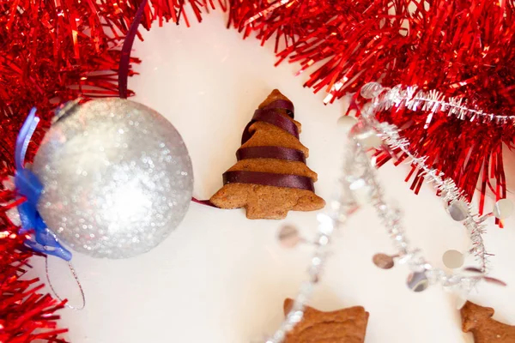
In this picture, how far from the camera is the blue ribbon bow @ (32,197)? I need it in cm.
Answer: 36.5 centimeters.
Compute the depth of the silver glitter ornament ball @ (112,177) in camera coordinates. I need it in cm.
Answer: 35.4 centimeters.
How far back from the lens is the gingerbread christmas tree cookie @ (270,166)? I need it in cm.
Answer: 42.5 centimeters.
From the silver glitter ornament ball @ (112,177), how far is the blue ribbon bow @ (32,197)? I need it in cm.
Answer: 4.3 centimeters.
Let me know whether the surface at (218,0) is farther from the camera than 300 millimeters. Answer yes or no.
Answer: Yes.
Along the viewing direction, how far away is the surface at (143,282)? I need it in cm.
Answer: 41.3 centimeters.
